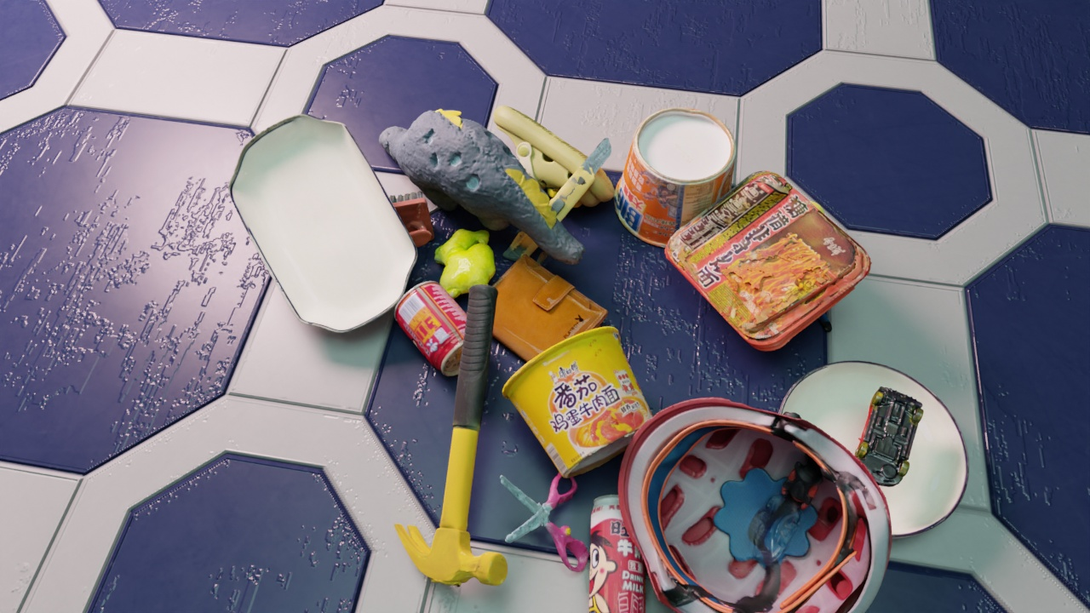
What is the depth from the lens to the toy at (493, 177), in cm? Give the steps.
Opposite edges: (425, 111), (578, 263)
Real size across the line of sight ≈ 25.8 cm
Size in pixels = √((578 − 425)² + (263 − 111)²) = 216 px
Focal length ≈ 780 px
Distance from the camera = focal length × real size / size in pixels = 780 × 25.8 / 216 = 93.2 cm
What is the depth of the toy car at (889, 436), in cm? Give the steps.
Opposite edges: (906, 395), (878, 483)
Real size across the line of sight ≈ 9.3 cm
Size in pixels = √((906 − 878)² + (483 − 395)²) = 92 px
Distance from the camera = focal length × real size / size in pixels = 780 × 9.3 / 92 = 78.8 cm
